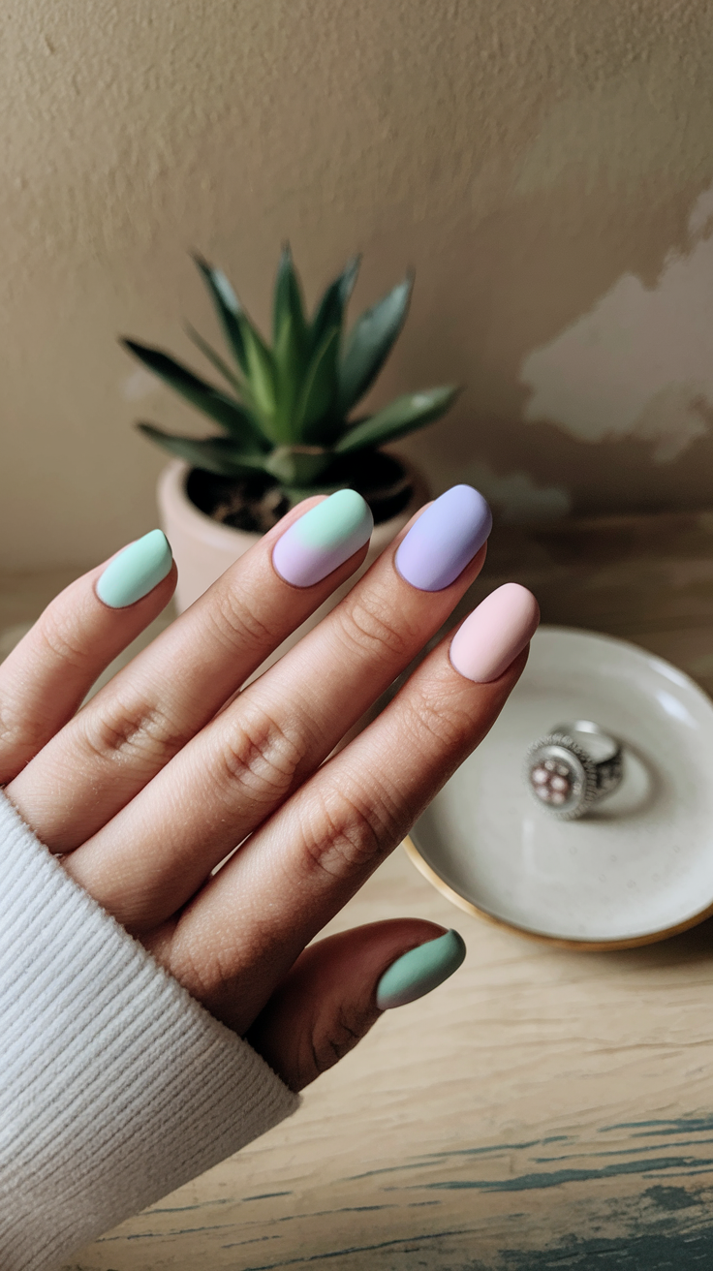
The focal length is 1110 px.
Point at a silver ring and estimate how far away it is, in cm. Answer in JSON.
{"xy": [573, 768], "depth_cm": 23.4}
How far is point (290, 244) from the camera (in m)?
0.264
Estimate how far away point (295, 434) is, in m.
0.252
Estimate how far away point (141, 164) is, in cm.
24.5
